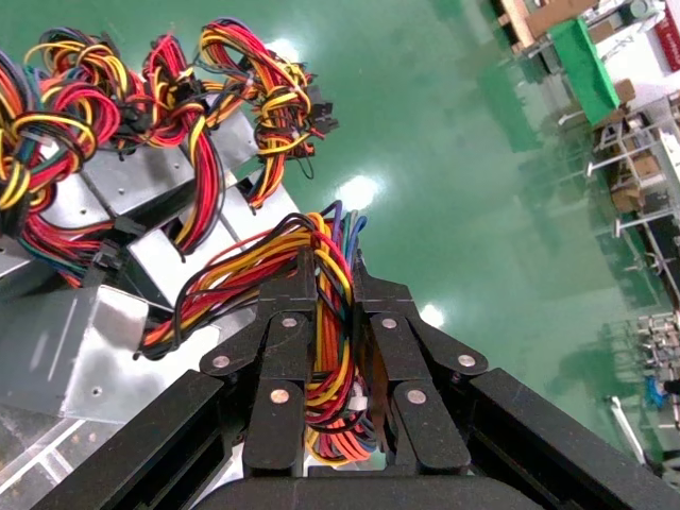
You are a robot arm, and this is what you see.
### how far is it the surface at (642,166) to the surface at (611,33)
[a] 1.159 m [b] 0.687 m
a

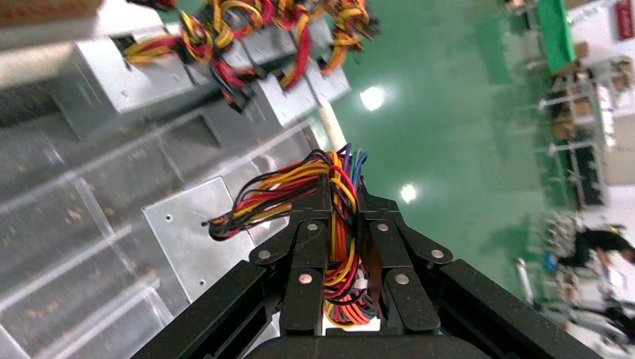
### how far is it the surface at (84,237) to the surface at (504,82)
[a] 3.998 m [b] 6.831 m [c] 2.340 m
a

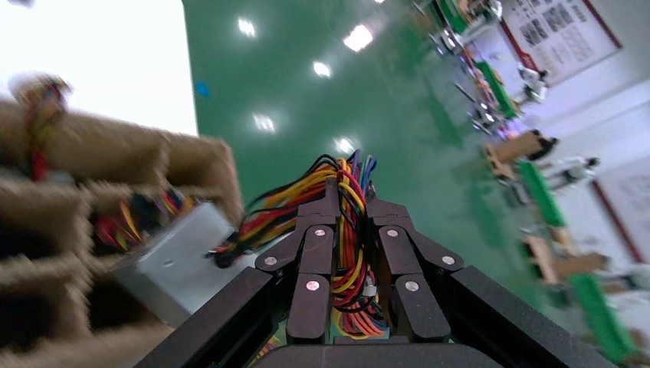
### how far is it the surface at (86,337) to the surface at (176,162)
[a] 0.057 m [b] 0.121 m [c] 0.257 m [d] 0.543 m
c

